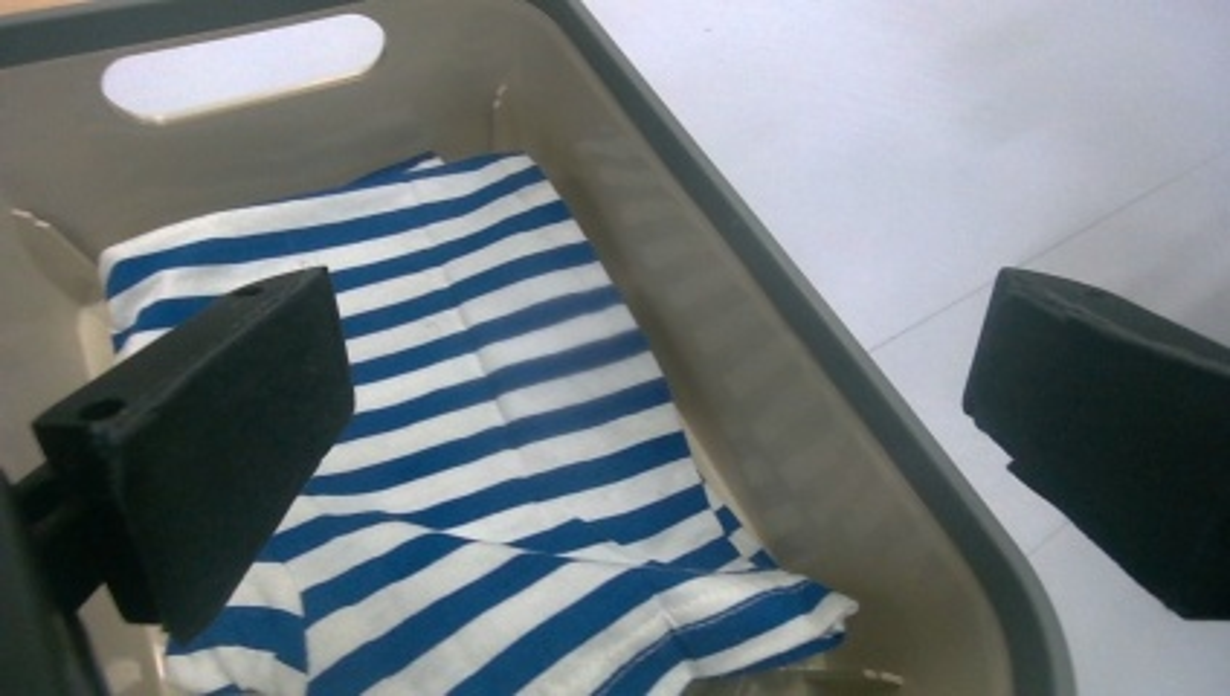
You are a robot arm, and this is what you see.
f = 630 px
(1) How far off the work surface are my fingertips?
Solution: I'd estimate 12.1 cm.
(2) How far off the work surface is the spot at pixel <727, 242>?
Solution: It's 8.0 cm up.
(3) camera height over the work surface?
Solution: The camera is at 21.2 cm.
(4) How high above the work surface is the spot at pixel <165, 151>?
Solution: It's 4.4 cm up.
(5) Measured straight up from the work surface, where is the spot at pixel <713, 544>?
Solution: Its height is 1.8 cm.
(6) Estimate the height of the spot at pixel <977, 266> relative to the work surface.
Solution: Its height is 0.0 cm.
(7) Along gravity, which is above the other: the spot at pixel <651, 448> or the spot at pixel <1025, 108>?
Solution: It's the spot at pixel <651, 448>.
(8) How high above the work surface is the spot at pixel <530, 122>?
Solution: It's 3.7 cm up.
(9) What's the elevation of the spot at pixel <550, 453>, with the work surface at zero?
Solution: Its height is 2.8 cm.
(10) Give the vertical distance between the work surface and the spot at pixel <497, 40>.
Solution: Its height is 6.2 cm.
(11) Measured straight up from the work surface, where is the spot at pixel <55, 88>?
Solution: It's 7.0 cm up.
